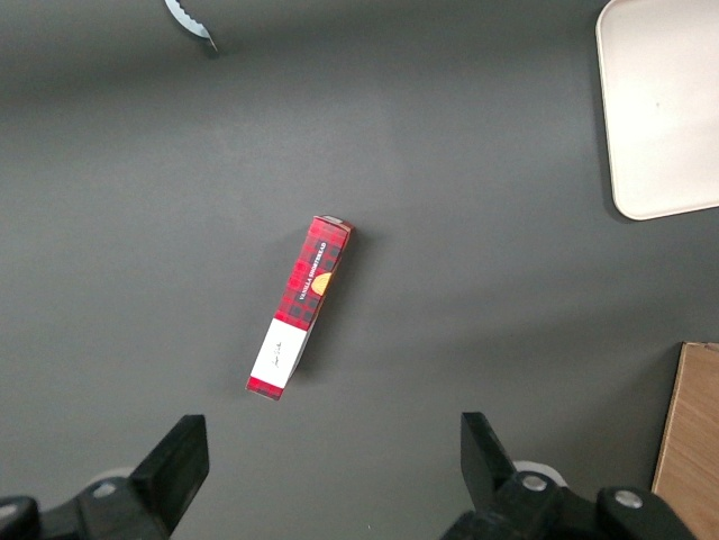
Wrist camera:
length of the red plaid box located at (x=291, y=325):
22.3 centimetres
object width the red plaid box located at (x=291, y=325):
4.3 centimetres
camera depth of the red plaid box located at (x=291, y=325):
47.9 centimetres
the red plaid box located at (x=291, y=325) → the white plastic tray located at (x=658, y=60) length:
52.6 centimetres
